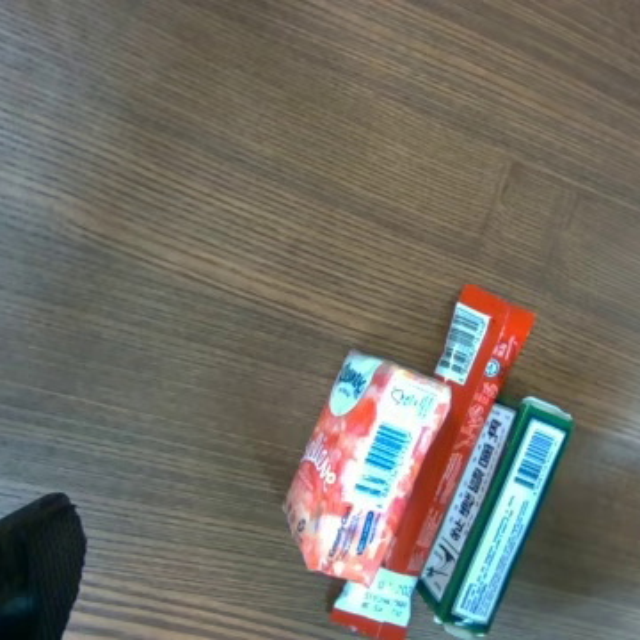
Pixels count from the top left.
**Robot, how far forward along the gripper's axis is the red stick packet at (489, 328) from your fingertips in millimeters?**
153 millimetres ahead.

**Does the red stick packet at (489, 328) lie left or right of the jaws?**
Right, no doubt.

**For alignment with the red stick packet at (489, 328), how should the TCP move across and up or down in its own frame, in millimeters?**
It's 52 millimetres right and 41 millimetres down in the gripper's frame.

